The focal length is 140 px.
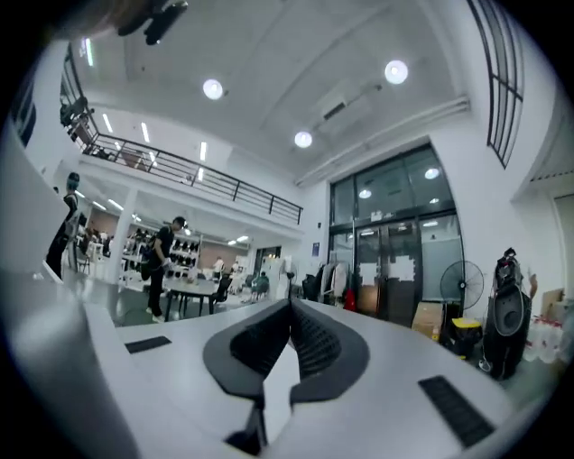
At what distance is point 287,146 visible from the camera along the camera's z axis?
16.601 feet

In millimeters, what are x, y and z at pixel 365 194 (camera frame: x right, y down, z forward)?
(2524, -1144, 3958)

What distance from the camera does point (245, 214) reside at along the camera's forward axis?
13.563 ft

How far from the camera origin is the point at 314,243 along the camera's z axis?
15.820 feet

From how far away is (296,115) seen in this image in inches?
148.39

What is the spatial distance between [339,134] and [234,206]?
4.353 m

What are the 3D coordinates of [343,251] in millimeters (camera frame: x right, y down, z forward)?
(1789, 686, 4119)

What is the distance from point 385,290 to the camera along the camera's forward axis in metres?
2.717

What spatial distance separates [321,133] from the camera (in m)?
4.259

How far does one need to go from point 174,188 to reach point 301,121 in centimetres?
439.3

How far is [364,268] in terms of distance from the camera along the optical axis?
11.085 ft

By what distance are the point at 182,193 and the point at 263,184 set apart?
2842 mm

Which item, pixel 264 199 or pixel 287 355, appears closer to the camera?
pixel 287 355

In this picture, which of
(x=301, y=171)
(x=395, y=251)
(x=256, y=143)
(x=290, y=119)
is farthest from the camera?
(x=301, y=171)

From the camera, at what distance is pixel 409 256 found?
8.161 feet

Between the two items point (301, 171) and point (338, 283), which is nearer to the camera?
point (338, 283)

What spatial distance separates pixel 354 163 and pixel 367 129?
1266mm

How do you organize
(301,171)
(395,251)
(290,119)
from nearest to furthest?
(395,251) < (290,119) < (301,171)

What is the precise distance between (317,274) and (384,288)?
187.0 cm

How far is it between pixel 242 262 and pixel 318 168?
6.327 m

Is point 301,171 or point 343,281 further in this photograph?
point 301,171

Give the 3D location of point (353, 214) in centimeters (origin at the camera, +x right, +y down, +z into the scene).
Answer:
(215.7, -50.8, 417.9)

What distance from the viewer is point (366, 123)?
335.5 centimetres
